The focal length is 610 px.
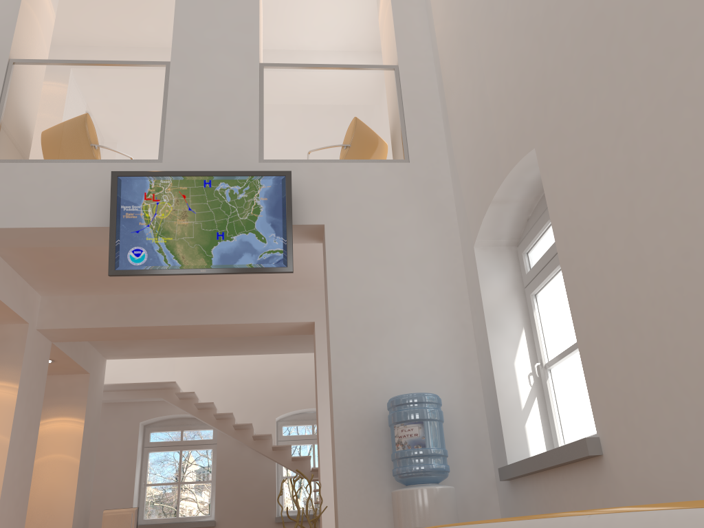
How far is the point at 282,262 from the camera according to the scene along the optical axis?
4743 mm

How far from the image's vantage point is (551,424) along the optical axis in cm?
411

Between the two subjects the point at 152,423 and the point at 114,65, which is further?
the point at 152,423

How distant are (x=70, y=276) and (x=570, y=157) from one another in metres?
5.48

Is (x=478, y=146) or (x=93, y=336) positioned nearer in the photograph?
(x=478, y=146)

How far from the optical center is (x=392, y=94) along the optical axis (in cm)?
565

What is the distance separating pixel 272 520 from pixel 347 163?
6.97 m

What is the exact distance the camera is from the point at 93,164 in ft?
16.5

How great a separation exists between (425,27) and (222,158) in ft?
8.06

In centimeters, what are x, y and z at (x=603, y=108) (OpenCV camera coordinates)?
(113, -70, 275)

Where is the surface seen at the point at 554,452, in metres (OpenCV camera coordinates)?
(1.05, 0.98, 3.16)

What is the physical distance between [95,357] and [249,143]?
5.30 metres

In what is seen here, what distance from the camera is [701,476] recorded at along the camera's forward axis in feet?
6.99

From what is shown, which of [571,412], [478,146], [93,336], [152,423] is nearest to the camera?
[571,412]

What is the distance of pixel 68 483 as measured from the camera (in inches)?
320

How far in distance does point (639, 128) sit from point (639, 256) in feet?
1.71

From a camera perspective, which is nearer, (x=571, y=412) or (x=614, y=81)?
(x=614, y=81)

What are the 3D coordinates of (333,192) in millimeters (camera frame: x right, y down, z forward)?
(-154, -605, 5138)

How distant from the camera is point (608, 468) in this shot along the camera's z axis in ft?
9.04

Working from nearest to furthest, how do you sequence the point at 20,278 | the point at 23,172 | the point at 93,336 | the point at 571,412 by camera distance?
the point at 571,412, the point at 23,172, the point at 20,278, the point at 93,336

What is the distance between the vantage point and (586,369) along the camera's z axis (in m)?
2.95

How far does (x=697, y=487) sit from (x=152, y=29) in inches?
322

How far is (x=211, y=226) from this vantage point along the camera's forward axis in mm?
4734
